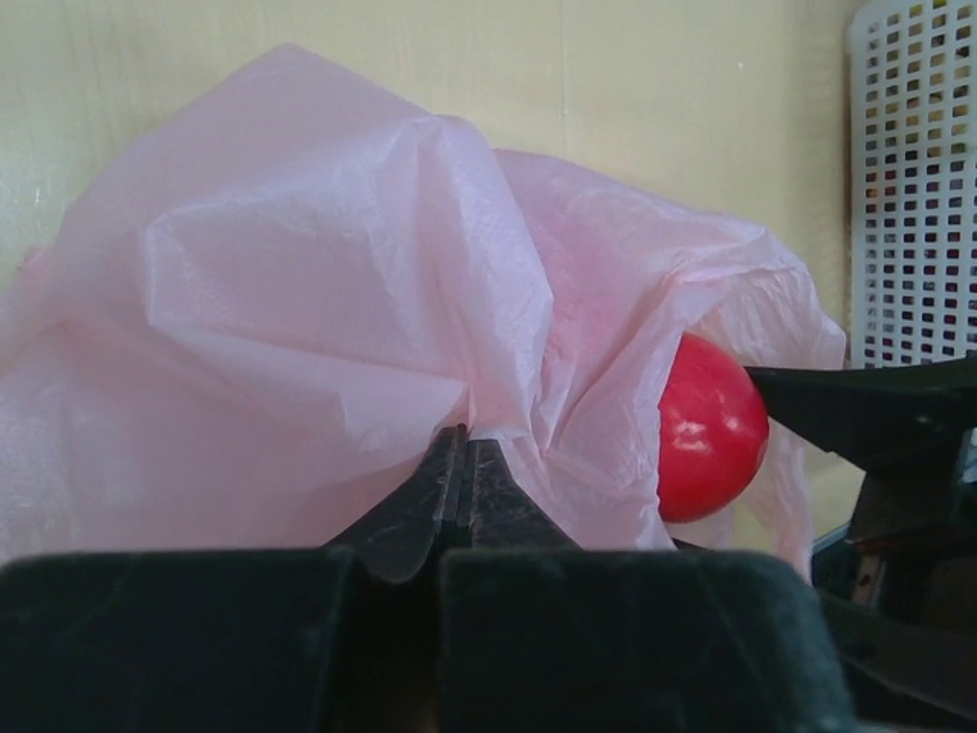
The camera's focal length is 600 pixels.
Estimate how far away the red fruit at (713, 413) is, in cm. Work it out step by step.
Real size ≈ 6.7 cm
Edge pixels: (712, 511), (715, 345)
Size in the image = √((715 - 712)² + (511 - 345)²) = 166 px
Depth = focal length · real size / size in the image = 600 · 6.7 / 166 = 24.2 cm
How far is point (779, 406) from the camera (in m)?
0.263
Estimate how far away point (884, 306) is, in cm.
41.9
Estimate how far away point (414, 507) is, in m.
0.094
